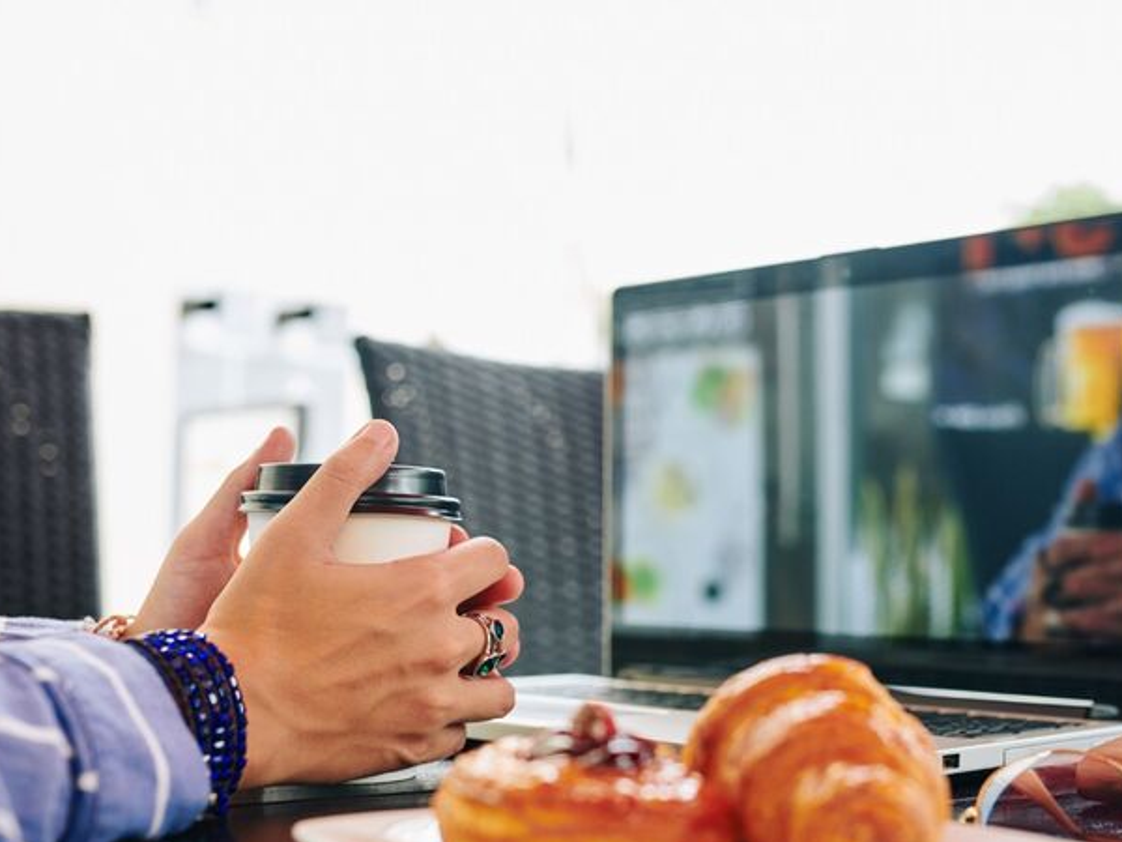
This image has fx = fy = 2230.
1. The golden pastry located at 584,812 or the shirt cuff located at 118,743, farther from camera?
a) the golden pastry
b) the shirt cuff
b) the shirt cuff
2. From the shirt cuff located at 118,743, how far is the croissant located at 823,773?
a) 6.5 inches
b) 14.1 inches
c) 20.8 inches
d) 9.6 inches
d) 9.6 inches
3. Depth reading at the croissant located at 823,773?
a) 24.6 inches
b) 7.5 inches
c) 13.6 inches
a) 24.6 inches
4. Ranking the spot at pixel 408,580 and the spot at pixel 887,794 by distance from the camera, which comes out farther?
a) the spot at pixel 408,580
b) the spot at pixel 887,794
a) the spot at pixel 408,580
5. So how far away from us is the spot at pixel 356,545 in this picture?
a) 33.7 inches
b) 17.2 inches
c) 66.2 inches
a) 33.7 inches
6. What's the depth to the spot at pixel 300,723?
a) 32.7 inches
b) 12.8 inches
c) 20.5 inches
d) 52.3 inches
a) 32.7 inches
